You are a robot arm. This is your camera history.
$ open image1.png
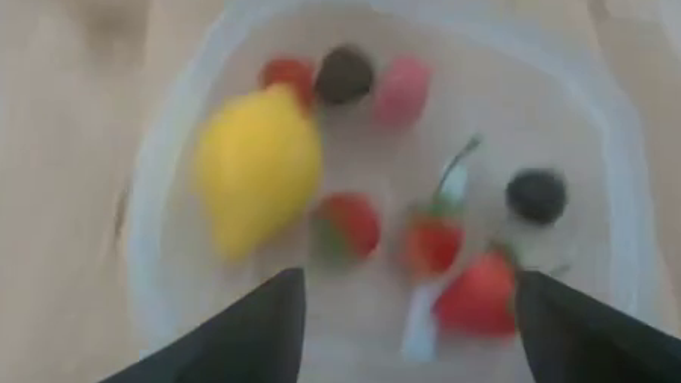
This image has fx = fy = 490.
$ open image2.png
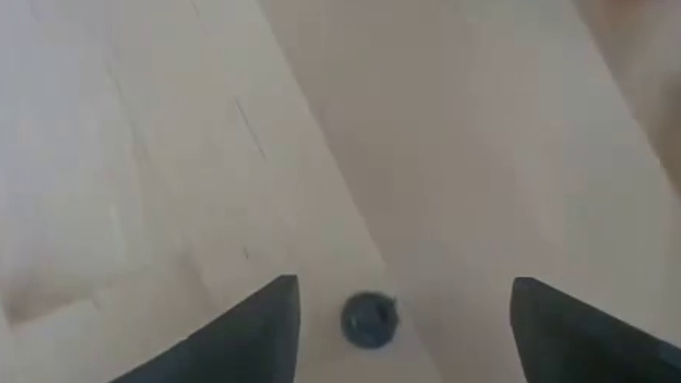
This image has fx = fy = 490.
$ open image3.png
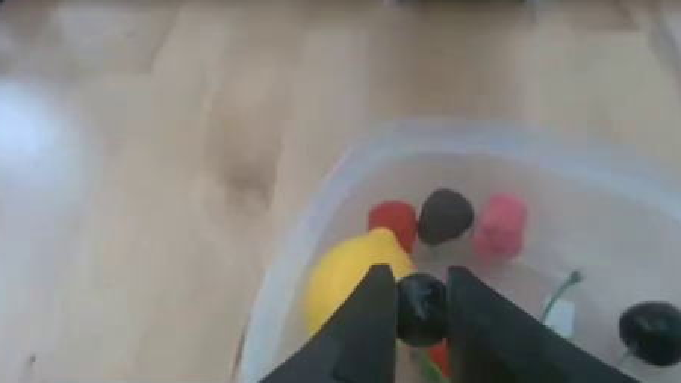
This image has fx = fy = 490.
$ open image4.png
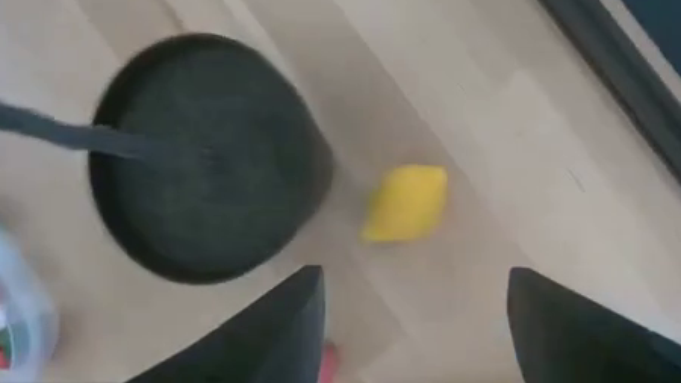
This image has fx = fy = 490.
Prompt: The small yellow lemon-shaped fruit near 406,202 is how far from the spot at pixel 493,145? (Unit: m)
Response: 0.077 m

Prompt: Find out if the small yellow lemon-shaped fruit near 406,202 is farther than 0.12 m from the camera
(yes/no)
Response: yes

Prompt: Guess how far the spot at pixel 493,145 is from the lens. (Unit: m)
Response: 0.322 m

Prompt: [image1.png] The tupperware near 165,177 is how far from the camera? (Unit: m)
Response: 0.204 m

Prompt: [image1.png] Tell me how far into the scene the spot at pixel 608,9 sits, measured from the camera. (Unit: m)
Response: 0.289 m

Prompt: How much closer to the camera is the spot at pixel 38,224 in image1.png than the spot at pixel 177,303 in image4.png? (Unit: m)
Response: 0.171 m

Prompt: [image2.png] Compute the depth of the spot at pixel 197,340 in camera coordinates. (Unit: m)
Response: 0.072 m

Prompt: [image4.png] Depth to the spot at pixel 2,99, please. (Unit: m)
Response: 0.385 m

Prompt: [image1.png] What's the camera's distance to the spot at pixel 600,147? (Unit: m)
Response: 0.246 m

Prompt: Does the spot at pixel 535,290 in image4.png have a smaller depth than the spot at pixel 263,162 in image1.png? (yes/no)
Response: yes

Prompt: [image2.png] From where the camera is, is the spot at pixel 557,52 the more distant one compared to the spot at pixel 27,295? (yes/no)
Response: yes

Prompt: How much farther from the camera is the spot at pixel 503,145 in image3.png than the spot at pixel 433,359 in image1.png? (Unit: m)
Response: 0.090 m

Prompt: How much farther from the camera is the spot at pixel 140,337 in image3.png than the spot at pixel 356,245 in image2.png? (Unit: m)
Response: 0.077 m

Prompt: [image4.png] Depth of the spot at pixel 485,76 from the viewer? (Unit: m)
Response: 0.324 m

